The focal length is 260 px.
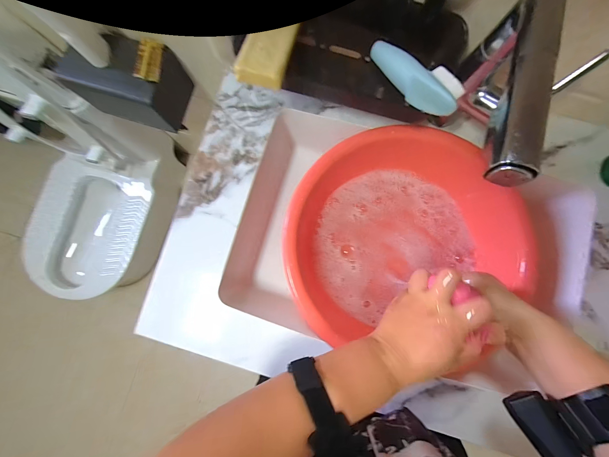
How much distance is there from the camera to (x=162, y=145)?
1018 millimetres

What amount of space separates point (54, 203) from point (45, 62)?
0.597m

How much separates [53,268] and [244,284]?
0.995 metres

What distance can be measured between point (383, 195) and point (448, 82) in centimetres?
20.8

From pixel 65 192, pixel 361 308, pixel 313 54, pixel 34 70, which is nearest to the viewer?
pixel 313 54

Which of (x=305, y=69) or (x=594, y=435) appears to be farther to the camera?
(x=305, y=69)

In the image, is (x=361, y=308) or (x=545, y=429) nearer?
(x=545, y=429)

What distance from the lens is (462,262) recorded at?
459 millimetres

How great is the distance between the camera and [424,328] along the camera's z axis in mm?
259

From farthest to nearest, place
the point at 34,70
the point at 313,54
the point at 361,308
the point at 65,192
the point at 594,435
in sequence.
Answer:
the point at 65,192 > the point at 34,70 > the point at 361,308 > the point at 313,54 > the point at 594,435

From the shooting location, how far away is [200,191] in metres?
0.401

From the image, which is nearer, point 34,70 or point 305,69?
point 305,69

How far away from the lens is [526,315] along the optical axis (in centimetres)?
28.5

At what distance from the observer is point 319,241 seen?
1.530ft

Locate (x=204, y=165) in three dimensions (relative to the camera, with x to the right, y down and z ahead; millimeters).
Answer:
(-155, -98, 407)

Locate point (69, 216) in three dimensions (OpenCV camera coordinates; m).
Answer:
(-0.923, -0.048, 1.029)

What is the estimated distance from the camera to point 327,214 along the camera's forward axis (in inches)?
18.63

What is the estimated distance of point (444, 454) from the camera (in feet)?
0.984

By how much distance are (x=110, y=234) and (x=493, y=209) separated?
3.761 feet

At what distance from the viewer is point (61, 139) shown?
2.914 ft

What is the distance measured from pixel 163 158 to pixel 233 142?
2.619 feet

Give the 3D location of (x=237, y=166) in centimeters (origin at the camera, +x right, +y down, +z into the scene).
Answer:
(-10.4, -9.6, 40.7)

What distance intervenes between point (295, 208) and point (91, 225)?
1145 mm
